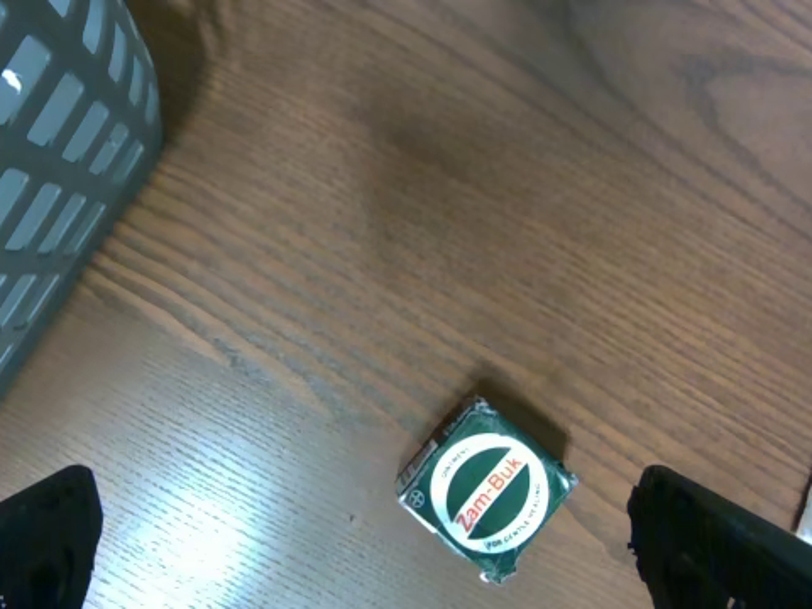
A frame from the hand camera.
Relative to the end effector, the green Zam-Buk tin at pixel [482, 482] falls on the right.
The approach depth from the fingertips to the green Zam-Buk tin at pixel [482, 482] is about 12.6 centimeters.
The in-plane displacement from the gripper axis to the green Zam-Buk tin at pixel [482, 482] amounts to 5.8 centimeters to the right and 11.8 centimeters down.
